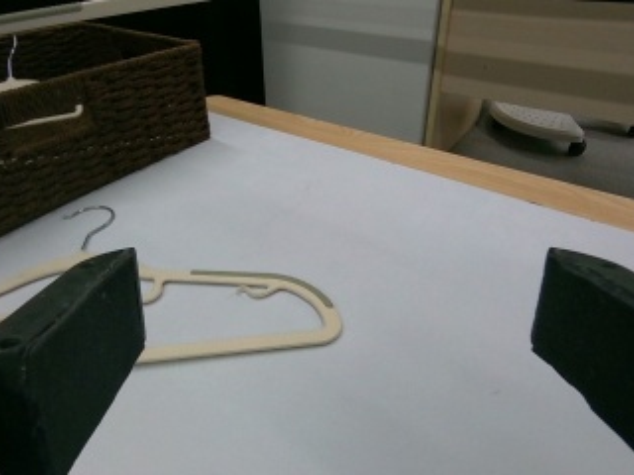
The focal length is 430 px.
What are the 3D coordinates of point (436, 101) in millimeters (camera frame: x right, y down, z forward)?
(409, -464, 1488)

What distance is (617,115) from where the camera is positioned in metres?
1.23

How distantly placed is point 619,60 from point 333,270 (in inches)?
48.44

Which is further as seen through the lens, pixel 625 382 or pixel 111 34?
pixel 111 34

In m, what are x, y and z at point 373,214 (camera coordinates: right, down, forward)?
(0.053, -0.021, 0.407)

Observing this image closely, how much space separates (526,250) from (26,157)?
0.45 m

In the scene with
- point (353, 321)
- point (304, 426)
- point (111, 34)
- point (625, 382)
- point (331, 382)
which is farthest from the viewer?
point (111, 34)

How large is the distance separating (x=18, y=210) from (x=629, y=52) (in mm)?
1394

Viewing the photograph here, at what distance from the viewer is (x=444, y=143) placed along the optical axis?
1.71 m

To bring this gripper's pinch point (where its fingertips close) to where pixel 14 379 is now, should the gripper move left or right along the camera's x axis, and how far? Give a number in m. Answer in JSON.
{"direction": "left", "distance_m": 0.044}

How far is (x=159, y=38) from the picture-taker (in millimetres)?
513

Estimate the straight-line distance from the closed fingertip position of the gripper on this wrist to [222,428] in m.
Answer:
0.17

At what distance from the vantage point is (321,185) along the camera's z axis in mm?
454

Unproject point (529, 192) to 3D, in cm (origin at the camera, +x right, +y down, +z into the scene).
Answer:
(22.3, -4.7, 46.1)

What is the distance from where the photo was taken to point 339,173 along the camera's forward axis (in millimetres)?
473

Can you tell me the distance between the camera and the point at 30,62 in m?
0.57

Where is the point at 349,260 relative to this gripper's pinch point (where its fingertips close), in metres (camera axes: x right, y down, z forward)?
(0.023, 0.012, 0.244)

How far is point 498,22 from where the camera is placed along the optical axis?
4.150ft

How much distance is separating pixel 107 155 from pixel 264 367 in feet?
1.01

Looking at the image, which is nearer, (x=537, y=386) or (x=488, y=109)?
(x=537, y=386)

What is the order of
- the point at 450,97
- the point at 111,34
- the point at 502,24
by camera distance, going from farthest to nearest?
1. the point at 450,97
2. the point at 502,24
3. the point at 111,34

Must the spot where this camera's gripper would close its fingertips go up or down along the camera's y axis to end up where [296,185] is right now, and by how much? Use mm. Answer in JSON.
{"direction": "up", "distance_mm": 62}

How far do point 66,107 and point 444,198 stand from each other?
37.3 centimetres

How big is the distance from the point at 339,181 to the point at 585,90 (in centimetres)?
112.6

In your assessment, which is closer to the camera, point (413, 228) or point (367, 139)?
point (413, 228)

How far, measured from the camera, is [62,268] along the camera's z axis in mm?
357

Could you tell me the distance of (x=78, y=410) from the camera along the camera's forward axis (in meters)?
0.07
